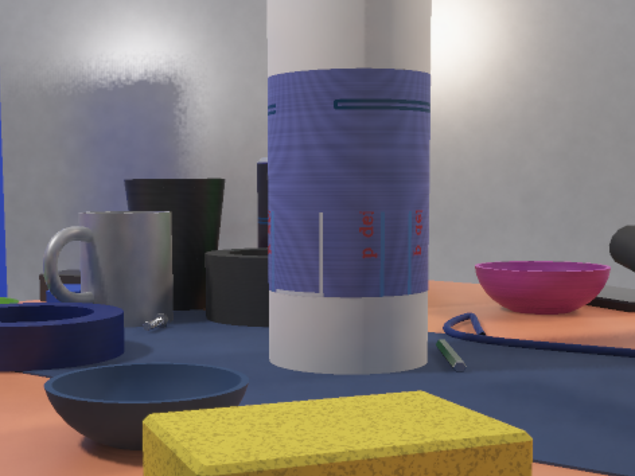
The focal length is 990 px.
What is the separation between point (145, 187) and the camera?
752 millimetres

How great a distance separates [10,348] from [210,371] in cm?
15.7

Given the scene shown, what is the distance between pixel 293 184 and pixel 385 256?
60 mm

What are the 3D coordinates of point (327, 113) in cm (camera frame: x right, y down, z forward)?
(0.5, -6.2, 50.3)

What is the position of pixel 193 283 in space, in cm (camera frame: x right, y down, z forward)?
(-9.7, 3.5, 76.6)

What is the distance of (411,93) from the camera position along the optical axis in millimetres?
513

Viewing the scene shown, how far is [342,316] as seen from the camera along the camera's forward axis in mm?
507

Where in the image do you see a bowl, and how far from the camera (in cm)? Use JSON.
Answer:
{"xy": [542, 285], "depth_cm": 72.7}

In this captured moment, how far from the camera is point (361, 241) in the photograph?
19.87 inches

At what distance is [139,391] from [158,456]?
0.143 meters

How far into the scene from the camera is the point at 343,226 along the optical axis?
50.4 centimetres

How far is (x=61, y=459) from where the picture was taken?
35.1cm

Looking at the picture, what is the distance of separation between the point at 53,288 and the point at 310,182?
0.236 m

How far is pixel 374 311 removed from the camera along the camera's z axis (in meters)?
0.508

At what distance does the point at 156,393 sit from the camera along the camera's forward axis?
41.1cm
